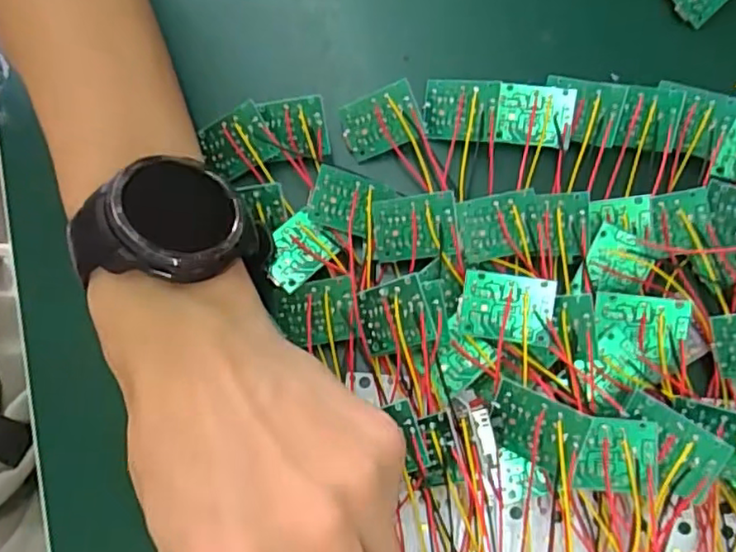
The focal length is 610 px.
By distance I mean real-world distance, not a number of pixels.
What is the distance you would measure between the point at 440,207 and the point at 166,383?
12.4cm

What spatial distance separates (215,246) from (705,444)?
0.179 metres

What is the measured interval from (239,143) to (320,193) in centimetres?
4.8

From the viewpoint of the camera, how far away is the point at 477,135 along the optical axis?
27.3 centimetres

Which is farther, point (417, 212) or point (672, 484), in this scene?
point (417, 212)

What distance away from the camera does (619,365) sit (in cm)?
23.7

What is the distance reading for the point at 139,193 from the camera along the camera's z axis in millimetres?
209

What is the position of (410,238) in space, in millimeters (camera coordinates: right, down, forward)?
(18, -16, 257)

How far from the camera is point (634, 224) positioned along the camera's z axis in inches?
9.90

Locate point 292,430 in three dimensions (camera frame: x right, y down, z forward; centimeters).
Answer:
(-2.4, 4.8, 19.2)

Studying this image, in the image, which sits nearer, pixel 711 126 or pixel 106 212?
pixel 106 212

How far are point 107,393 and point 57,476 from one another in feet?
0.134

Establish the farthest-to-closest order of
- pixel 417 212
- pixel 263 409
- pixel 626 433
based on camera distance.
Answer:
pixel 417 212
pixel 626 433
pixel 263 409

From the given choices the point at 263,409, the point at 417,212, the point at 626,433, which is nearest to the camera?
the point at 263,409

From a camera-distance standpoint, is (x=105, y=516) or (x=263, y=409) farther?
(x=105, y=516)

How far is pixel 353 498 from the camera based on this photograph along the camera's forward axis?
17.9 cm

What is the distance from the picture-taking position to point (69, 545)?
0.890 feet

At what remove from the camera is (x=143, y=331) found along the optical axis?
20.7 centimetres

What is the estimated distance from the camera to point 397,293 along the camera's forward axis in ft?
0.773

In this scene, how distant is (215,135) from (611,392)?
202mm

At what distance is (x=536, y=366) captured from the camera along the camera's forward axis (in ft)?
0.779

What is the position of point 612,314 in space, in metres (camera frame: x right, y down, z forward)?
(0.096, 0.015, 0.239)
